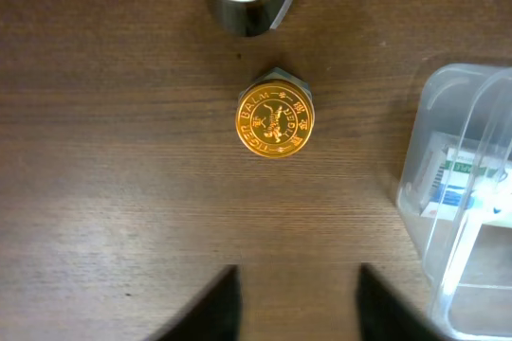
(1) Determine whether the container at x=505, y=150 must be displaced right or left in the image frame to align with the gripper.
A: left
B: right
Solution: A
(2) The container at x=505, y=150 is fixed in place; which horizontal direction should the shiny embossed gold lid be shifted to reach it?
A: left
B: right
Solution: B
